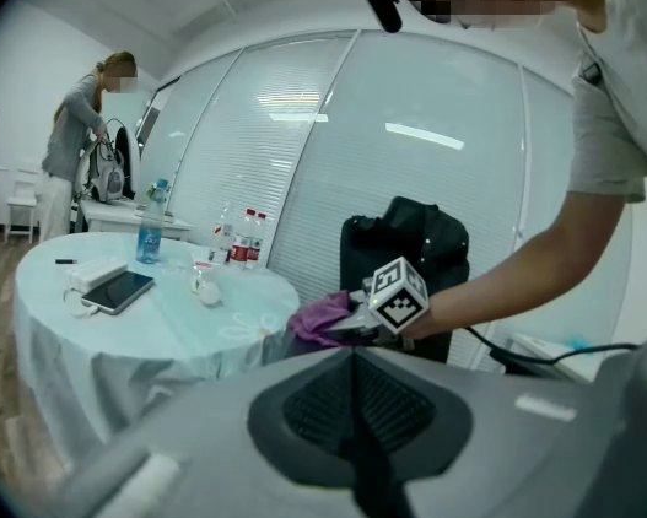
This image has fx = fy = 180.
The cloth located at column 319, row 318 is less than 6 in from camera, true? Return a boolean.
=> false
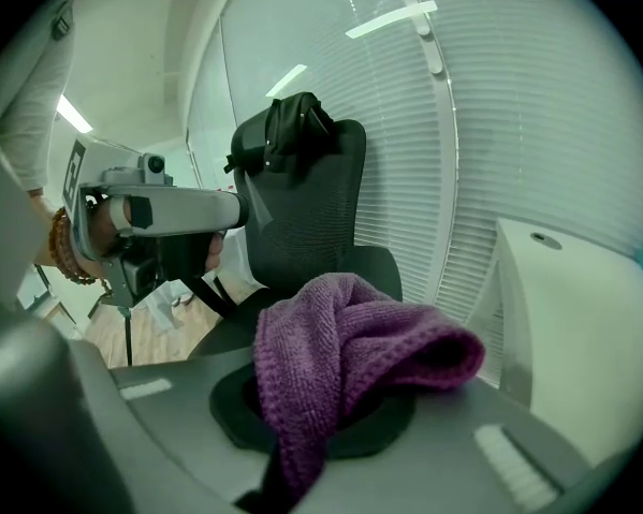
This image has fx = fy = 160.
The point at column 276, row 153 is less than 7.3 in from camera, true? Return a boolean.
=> false
